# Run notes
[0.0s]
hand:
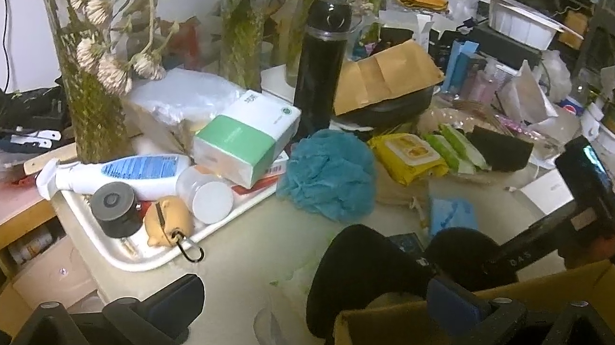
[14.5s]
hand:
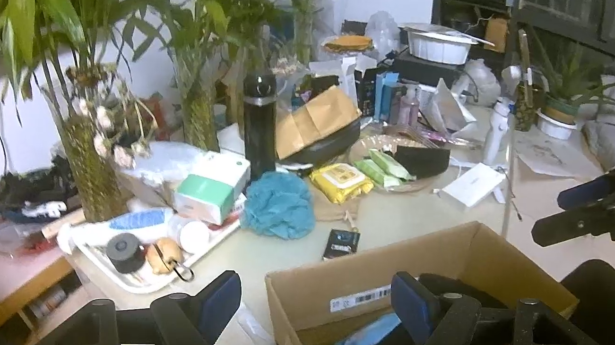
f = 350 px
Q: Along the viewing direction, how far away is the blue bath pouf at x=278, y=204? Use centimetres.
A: 56.1
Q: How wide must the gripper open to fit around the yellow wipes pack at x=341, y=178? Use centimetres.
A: 9.2
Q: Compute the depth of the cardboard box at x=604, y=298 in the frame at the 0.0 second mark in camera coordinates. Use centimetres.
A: 22.4
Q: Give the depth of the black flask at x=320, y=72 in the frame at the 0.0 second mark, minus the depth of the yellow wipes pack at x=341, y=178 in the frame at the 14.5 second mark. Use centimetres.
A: -20.9
